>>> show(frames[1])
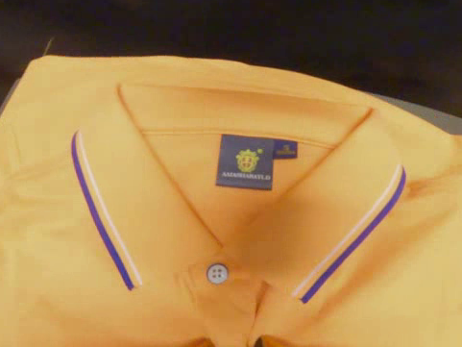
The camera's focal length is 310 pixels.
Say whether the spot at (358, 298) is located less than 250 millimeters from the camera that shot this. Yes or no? Yes.
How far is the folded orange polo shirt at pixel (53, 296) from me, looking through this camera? 117 millimeters.
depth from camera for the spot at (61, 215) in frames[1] 133 millimeters.
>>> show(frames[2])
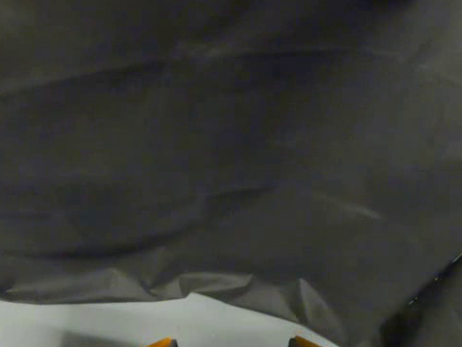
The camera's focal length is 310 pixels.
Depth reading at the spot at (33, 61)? 284 millimeters.
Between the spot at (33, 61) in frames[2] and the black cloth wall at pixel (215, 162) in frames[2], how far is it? 301 millimeters.
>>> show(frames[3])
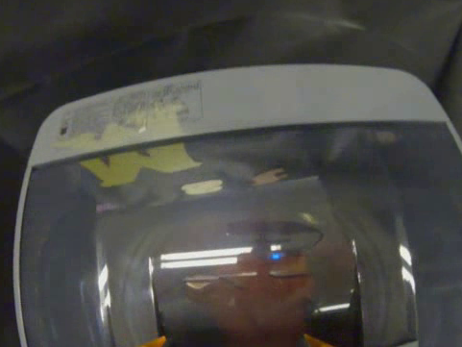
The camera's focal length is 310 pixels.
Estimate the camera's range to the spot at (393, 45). 486 millimeters.
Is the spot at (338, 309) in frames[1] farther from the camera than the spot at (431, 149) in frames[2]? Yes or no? No.
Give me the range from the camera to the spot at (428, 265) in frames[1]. 119 millimeters.
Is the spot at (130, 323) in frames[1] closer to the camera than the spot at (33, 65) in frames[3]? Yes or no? Yes.
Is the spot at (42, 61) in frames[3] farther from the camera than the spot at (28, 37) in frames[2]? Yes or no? Yes.
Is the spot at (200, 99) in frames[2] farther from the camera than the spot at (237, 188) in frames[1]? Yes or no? Yes.
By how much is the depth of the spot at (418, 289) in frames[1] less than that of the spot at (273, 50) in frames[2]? 198 millimeters.
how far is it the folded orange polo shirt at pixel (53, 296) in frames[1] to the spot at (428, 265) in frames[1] 181 millimeters.
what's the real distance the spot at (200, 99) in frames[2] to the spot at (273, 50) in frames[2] 109 millimeters.
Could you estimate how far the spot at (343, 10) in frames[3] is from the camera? 455 millimeters.
